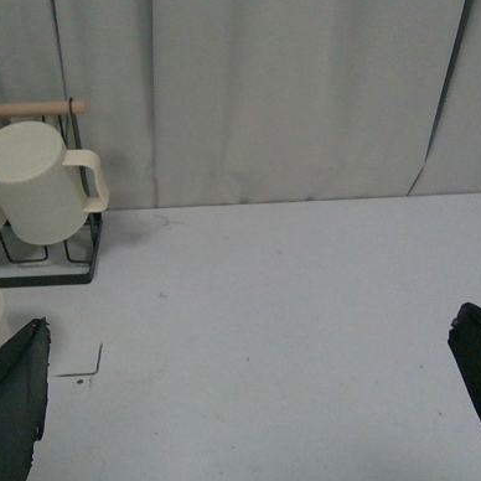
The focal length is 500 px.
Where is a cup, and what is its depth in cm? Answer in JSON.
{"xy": [29, 166], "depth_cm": 42.7}
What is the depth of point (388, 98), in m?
0.571
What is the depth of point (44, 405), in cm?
9.7
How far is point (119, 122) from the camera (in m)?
0.560
